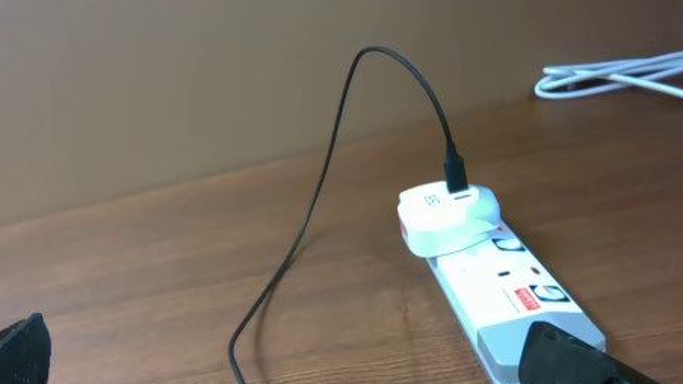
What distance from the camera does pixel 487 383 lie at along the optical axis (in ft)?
0.979

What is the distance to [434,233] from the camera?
35.5 centimetres

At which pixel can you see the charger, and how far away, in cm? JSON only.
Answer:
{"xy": [448, 216], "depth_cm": 35.5}

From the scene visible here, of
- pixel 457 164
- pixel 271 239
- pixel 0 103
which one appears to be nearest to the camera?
pixel 457 164

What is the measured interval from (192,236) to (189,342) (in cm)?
15.6

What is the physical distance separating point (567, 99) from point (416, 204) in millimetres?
336

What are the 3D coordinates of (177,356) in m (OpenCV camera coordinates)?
(-0.123, 0.122, 0.359)

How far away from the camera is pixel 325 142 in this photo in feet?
2.085

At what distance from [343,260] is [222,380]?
14.0 centimetres

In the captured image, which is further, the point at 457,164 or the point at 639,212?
the point at 639,212

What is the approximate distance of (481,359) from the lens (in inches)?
12.22

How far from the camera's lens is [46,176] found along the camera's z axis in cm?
60.4

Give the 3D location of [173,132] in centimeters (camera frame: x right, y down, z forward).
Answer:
(-21.4, -7.6, 59.9)

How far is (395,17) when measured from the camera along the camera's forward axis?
1.876 ft

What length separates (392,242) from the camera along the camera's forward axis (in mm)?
430

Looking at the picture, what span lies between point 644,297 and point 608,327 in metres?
0.035

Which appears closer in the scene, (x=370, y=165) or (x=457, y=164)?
(x=457, y=164)

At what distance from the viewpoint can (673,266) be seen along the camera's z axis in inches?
13.73
